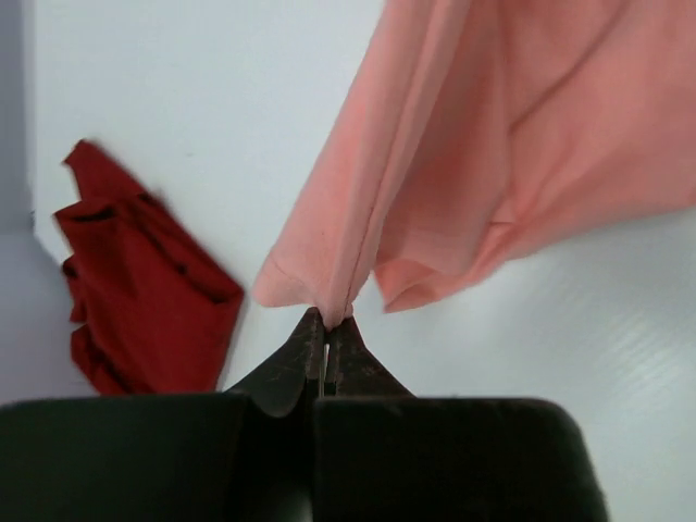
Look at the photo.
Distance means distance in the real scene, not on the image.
Query: Any idea how far the point at [90, 270] is from the point at [115, 78]? A rough figure will do. Tell me briefly.
Result: Close to 169 mm.
Query: Of the two, the point at [239, 166] and the point at [606, 41], which one is farther back? Answer in a sentence.
Result: That's the point at [239, 166].
Query: What's the spatial distance between the point at [606, 41] and the point at [611, 351]? A rough figure will do. Tell me briefly.
Result: Around 133 mm, point to point.
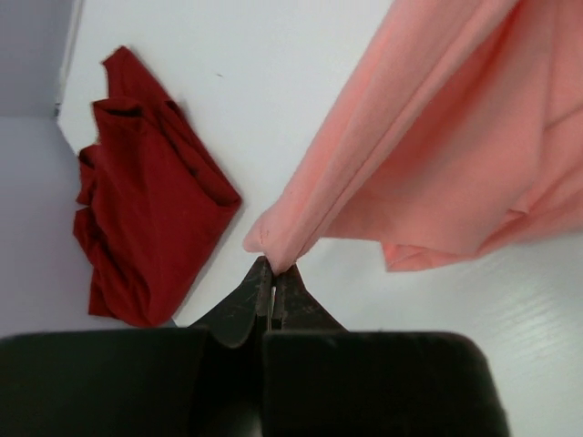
Query: Any idea how far the point at [83, 63] is from the point at [138, 267]? A rough figure will do. Tell me briefly.
Result: Close to 280 mm.
Query: Of the two, the point at [138, 267] and the point at [292, 27], which one is farther back? Answer in a sentence.
Result: That's the point at [138, 267].
Query: What's the spatial distance between the point at [338, 165] and the point at [292, 27]? A rough figure will do. Tell me briefly.
Result: Around 191 mm, point to point.
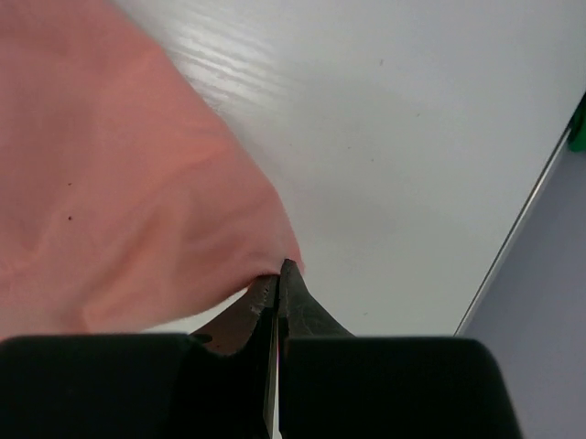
Query: Any idea how far the point at [458, 221] is from the point at [345, 217]? A rough figure will do. Tell me briefly.
Result: Close to 99 mm.
Query: Of the two, the point at [372, 211] and the point at [290, 334], which one is farther back? Answer in a sentence.
Result: That's the point at [372, 211].
Query: What's the spatial distance between the point at [290, 334] and the point at [338, 133]? A rough figure will do. Tell me briefly.
Result: Around 149 mm, point to point.
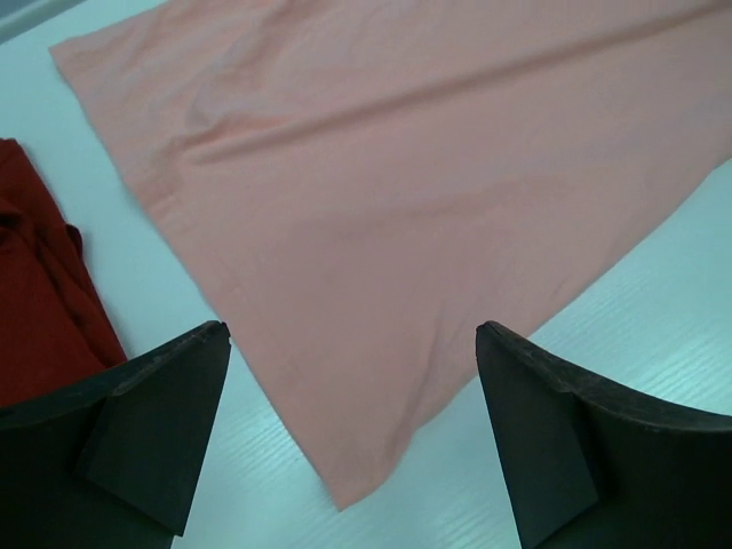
Query: Any idea how far the point at [581, 337] is from the point at [373, 55]? A rough figure will do. Tell me briefly.
Result: Close to 274 mm.
Query: Of the two, the point at [623, 69] and the point at [581, 337], which one is farther back? Answer in a sentence.
Result: That's the point at [623, 69].
Query: What's the spatial distance between the point at [644, 225] and the point at [651, 327]? A rough figure will do. Tell me briefly.
Result: Around 73 mm, point to point.
